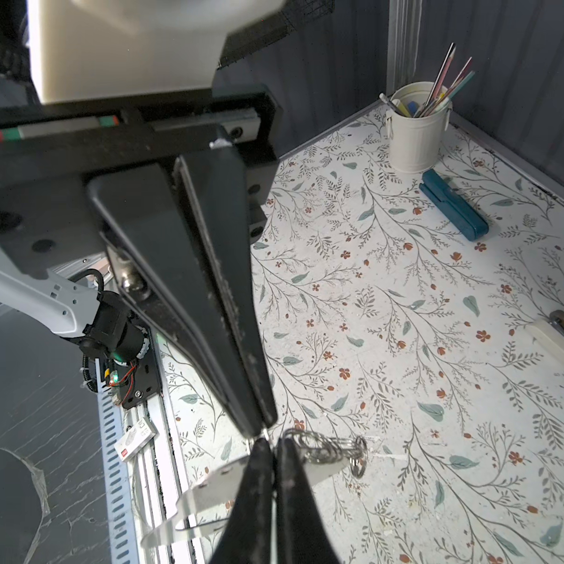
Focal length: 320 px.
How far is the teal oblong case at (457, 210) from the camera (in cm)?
53.5
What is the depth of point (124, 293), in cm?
12.2
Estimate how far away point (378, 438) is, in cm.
42.4
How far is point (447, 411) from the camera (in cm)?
41.8
